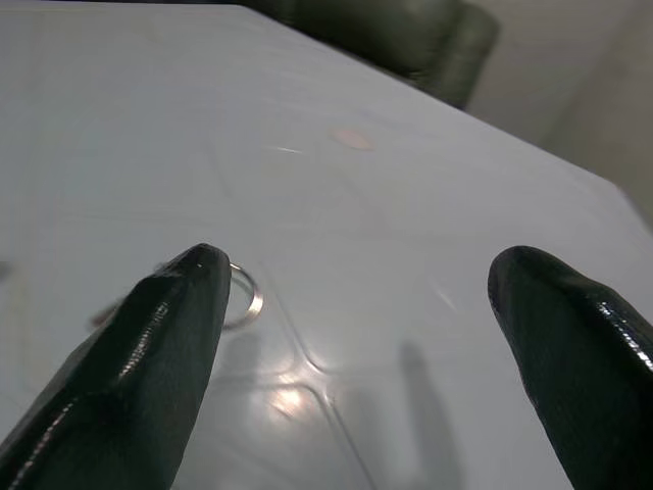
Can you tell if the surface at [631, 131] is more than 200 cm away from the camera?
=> nope
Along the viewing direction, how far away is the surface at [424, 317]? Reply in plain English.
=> Seen from the camera, the surface at [424, 317] lies at a depth of 24.1 cm.
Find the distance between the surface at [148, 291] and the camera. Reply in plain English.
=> The range from the camera to the surface at [148, 291] is 7.2 cm.
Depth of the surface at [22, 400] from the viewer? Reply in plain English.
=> From the lens, the surface at [22, 400] is about 14.0 cm away.
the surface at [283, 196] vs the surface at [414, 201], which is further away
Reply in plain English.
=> Of the surface at [283, 196] and the surface at [414, 201], the one with the larger depth is the surface at [414, 201].
